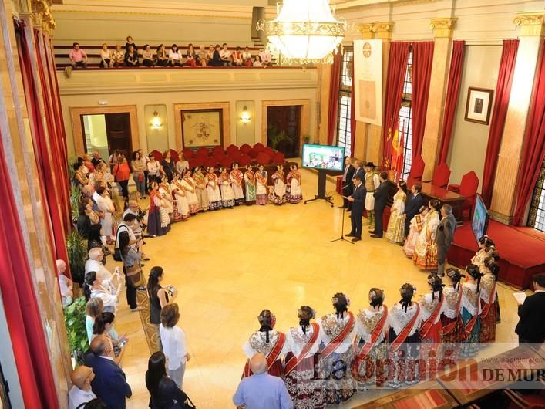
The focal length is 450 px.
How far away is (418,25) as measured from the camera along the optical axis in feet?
40.3

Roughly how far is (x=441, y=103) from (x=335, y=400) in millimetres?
8832

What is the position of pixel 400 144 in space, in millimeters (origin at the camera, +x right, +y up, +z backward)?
(3408, 1591, -11825)

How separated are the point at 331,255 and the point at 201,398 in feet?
15.2

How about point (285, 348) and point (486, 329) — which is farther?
point (486, 329)

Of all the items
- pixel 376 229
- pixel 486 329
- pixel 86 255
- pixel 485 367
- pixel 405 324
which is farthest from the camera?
pixel 376 229

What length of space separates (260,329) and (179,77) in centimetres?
1222

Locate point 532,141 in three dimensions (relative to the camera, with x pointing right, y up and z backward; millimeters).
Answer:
(5394, 1305, -9167)

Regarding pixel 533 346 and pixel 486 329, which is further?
pixel 486 329

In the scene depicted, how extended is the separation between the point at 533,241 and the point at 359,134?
7321mm

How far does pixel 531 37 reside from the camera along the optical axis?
887 cm

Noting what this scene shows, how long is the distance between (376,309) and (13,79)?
4170mm

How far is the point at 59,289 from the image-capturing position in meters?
4.95

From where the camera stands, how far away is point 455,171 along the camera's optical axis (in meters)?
11.7

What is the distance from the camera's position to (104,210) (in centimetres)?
887

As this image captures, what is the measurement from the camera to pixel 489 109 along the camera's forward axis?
10346 millimetres

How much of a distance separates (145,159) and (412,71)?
311 inches

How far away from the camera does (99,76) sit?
45.9 ft

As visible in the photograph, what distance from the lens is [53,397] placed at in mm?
3283

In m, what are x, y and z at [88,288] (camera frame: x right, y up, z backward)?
(-2.26, -1.03, -5.53)

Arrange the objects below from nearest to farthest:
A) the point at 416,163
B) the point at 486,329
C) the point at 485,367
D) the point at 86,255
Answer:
the point at 485,367 < the point at 486,329 < the point at 86,255 < the point at 416,163

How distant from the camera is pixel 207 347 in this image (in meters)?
6.39

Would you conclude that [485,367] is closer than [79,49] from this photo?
Yes
